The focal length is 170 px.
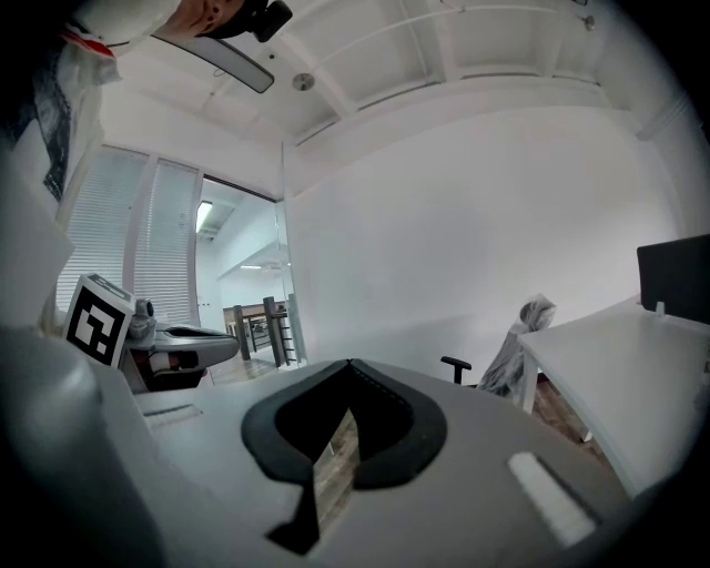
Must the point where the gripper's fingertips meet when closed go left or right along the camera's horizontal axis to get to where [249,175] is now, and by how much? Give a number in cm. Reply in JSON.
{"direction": "left", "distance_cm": 104.1}

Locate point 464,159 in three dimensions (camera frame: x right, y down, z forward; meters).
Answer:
(0.885, -0.943, 1.031)

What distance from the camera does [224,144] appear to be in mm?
1101

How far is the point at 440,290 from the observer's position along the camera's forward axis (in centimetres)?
117.8

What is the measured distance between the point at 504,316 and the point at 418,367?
78.1 centimetres

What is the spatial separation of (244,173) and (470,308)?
231.3 centimetres

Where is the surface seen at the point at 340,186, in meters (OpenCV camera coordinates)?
(-0.141, -0.917, 1.584)

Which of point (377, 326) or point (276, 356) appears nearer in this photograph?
point (377, 326)

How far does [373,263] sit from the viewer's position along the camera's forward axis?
143.6 centimetres

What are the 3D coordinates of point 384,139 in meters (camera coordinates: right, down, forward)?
(0.333, -1.502, 1.507)

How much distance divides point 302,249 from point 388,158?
129.4 centimetres

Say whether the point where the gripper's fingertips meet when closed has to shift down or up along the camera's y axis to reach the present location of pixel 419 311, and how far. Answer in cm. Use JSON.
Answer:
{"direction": "down", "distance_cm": 22.0}

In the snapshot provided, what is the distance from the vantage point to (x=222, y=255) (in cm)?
341.8

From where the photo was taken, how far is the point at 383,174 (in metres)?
1.366

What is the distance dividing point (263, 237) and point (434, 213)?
249.4cm

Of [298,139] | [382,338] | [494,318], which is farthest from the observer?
[298,139]

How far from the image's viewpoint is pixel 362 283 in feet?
4.892

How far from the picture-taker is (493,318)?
3.254ft

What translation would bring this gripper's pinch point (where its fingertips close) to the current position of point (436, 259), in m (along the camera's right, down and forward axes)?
(0.635, -0.187, 1.084)

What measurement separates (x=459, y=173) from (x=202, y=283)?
526.5 centimetres

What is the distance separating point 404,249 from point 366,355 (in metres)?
1.020

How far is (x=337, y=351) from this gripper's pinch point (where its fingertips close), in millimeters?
1693

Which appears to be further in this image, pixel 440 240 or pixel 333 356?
pixel 333 356

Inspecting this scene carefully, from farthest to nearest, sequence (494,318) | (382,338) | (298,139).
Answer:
1. (298,139)
2. (382,338)
3. (494,318)

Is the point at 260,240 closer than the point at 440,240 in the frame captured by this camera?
No

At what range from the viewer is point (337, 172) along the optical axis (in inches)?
62.84

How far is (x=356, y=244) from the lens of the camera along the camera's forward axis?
59.44 inches
